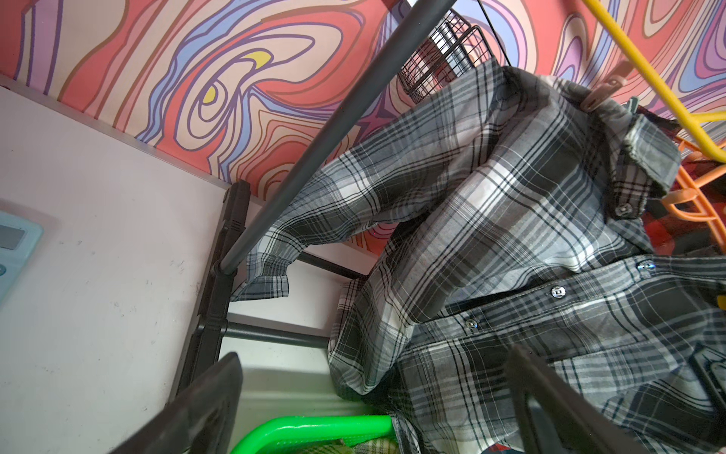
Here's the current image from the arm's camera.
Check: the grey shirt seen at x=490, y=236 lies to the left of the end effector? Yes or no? No.
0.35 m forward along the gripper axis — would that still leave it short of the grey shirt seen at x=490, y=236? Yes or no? No.
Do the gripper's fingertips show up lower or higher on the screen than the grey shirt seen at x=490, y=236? Lower.
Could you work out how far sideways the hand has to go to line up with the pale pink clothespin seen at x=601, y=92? Right 0.241 m.
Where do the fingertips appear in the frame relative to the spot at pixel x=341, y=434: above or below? Above.
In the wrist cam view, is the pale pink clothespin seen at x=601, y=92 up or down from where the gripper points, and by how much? Up 0.084 m.
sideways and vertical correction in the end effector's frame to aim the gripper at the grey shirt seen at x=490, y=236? Right 0.137 m and down 0.047 m.
